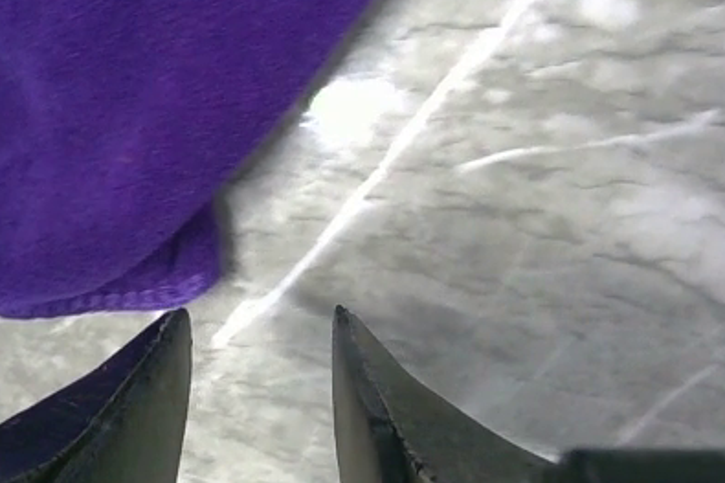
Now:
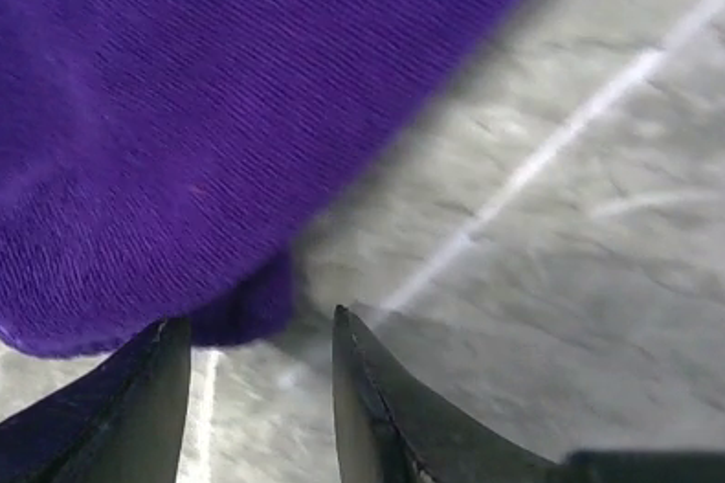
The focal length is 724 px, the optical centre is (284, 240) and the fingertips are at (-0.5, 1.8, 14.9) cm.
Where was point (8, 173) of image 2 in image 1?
out of view
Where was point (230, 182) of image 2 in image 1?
[155, 152]
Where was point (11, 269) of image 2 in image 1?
out of view
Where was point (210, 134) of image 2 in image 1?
[136, 112]
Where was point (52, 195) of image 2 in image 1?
[10, 176]
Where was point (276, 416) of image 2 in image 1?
[214, 375]
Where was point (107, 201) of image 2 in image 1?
[56, 176]
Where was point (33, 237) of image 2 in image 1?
out of view
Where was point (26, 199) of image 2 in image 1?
out of view
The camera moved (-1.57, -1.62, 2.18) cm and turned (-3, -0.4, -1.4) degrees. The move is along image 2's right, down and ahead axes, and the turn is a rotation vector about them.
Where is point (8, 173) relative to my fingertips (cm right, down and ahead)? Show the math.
In image 1: out of view, so can't triangulate
Depth by eye ≈ 16.0 cm
Right of the camera = (x − centre x) × depth / focal length = (8 − 284) × 16.0 / 724 = -6.1 cm
Down from the camera = (y − centre y) × depth / focal length = (173 − 240) × 16.0 / 724 = -1.5 cm
From the fingertips = (right, down, depth) − fingertips = (-6.1, -1.5, 16.0) − (-0.5, 1.8, 14.9) = (-5.6, -3.3, 1.1) cm
Between the fingers? no
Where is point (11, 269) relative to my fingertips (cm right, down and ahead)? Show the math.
In image 1: out of view, so can't triangulate
Depth by eye ≈ 15.1 cm
Right of the camera = (x − centre x) × depth / focal length = (11 − 284) × 15.1 / 724 = -5.7 cm
Down from the camera = (y − centre y) × depth / focal length = (269 − 240) × 15.1 / 724 = 0.6 cm
From the fingertips = (right, down, depth) − fingertips = (-5.7, 0.6, 15.1) − (-0.5, 1.8, 14.9) = (-5.2, -1.2, 0.2) cm
Between the fingers? no
